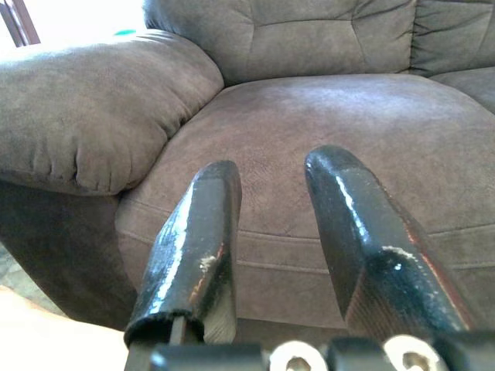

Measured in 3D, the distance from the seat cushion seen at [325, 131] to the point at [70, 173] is 303 millimetres.
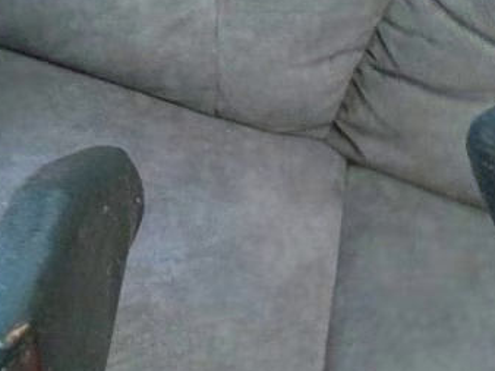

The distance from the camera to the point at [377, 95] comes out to 509 millimetres.
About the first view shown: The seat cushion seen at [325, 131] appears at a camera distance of 406 millimetres.
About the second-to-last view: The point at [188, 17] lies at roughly 722 millimetres from the camera.
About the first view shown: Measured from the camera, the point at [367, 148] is 373 millimetres away.
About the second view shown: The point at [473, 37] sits 463 millimetres from the camera.
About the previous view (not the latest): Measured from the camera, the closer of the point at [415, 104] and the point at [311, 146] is the point at [311, 146].
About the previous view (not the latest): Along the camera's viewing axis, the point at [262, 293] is 369 millimetres out.
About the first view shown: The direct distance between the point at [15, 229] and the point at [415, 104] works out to 599 millimetres.
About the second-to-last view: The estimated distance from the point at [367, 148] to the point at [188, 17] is 562 millimetres.
